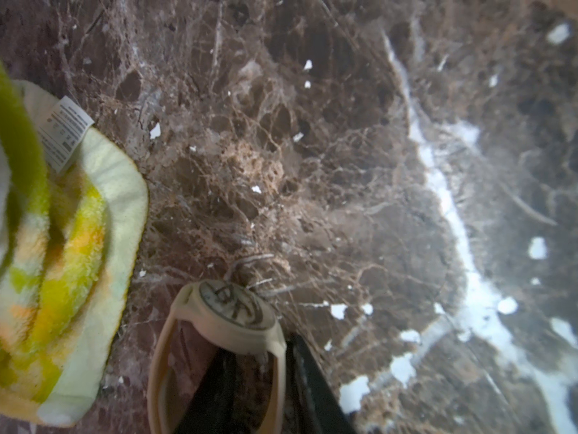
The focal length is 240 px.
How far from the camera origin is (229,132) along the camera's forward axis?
0.359 ft

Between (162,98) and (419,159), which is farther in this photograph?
(162,98)

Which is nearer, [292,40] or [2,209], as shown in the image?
[2,209]

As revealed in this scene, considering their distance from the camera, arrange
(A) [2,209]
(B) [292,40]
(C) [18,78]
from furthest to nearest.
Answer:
(C) [18,78] → (B) [292,40] → (A) [2,209]

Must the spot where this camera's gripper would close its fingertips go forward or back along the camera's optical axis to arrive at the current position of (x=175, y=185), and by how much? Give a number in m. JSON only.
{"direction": "forward", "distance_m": 0.017}

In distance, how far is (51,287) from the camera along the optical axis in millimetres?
90

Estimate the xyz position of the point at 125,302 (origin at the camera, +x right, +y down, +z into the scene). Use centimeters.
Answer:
(-8.1, 4.0, 11.3)

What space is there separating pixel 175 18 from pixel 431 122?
0.424 ft

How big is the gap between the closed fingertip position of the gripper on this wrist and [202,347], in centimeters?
3.1

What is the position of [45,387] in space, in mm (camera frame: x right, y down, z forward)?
(-115, 76, 104)

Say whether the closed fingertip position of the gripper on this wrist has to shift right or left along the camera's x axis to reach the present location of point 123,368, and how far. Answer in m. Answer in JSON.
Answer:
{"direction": "left", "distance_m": 0.071}

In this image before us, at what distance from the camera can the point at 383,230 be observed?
0.097 metres

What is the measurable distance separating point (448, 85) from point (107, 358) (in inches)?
7.37

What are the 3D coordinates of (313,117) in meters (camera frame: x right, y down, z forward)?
(0.010, -0.039, 0.103)

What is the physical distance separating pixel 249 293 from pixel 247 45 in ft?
0.341

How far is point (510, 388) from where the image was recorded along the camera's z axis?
3.49 inches

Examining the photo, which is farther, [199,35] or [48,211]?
[199,35]

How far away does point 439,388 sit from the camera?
0.092 metres

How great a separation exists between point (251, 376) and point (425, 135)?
0.112 m

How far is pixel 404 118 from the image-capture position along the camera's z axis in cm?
9.7

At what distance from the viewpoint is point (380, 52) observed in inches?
3.92

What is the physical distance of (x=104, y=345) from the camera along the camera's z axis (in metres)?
0.112

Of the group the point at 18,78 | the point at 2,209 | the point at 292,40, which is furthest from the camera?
the point at 18,78

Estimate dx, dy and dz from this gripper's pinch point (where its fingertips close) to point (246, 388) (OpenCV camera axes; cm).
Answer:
(-0.7, 1.9, 0.7)

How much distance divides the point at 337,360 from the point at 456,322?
0.043 meters

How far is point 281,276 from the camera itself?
0.103 meters

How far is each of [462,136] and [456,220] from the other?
0.028 metres
